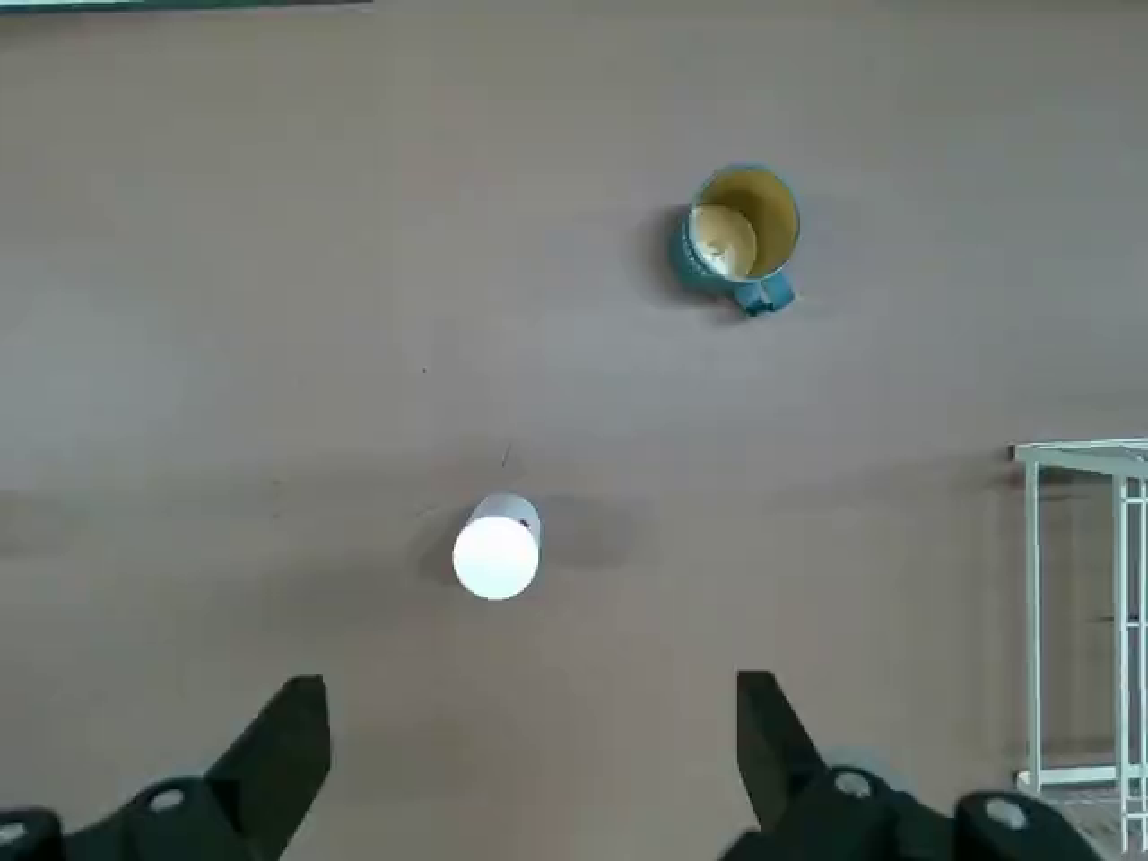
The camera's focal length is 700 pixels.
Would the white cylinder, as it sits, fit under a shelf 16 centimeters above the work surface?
Yep.

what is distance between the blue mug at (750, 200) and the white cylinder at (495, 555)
32.6 centimeters.

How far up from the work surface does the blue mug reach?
9.1 centimeters.

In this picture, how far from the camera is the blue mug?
52.9 centimeters.

